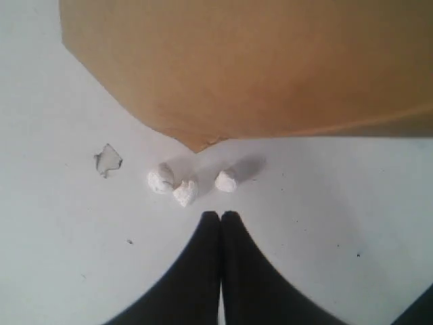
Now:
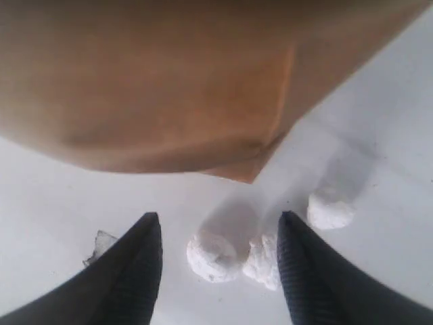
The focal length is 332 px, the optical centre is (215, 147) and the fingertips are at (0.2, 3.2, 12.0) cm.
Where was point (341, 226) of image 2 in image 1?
[228, 191]
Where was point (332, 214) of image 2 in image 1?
[226, 183]
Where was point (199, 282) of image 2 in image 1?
[148, 190]
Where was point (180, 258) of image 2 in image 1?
[144, 175]
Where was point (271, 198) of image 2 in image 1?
[202, 164]
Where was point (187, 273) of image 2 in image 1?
[143, 183]
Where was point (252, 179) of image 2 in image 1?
[197, 151]
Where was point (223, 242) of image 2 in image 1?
[170, 175]
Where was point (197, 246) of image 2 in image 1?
[157, 172]
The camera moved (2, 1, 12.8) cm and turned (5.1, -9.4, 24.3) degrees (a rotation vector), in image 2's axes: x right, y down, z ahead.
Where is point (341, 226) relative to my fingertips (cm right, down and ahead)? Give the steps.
Same point in image 1: (228, 191)
Lens distortion: small
Without the rotation = (228, 191) rotated by (-5.1, 9.4, -24.3) degrees = (307, 201)
Parallax in x = 307 - 341 = -34 px
Pixels from centre = 307 - 215 = 92 px
Depth = (focal length × move right - pixels from centre × move ahead) / parallax = (332 × 2 - 92 × 12.8) / (-34) = (664 - 1177.6) / (-34) = -513.6 / (-34) = 15.1 cm
Right of the camera = (x - centre x) × depth / focal length = (341 - 215) × 15.1 / 332 = 5.7 cm
Down from the camera = (y - centre y) × depth / focal length = (226 - 147) × 15.1 / 332 = 3.6 cm
Offset = (right, down, depth) - fingertips = (5.7, 3.6, 15.1) - (0.2, 3.2, 12.0) = (5.5, 0.4, 3.1) cm
Between the fingers? no
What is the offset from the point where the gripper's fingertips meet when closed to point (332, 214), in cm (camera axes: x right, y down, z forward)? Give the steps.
Same point in image 1: (226, 183)
Lens distortion: small
Without the rotation = (226, 183) rotated by (-5.1, 9.4, -24.3) degrees = (301, 194)
Parallax in x = 301 - 332 = -31 px
Pixels from centre = 301 - 215 = 86 px
Depth = (focal length × move right - pixels from centre × move ahead) / parallax = (332 × 2 - 86 × 12.8) / (-31) = (664 - 1100.8) / (-31) = -436.8 / (-31) = 14.1 cm
Right of the camera = (x - centre x) × depth / focal length = (332 - 215) × 14.1 / 332 = 5.0 cm
Down from the camera = (y - centre y) × depth / focal length = (214 - 147) × 14.1 / 332 = 2.8 cm
Offset = (right, down, depth) - fingertips = (5.0, 2.8, 14.1) - (0.2, 3.2, 12.0) = (4.8, -0.4, 2.1) cm
Between the fingers? no
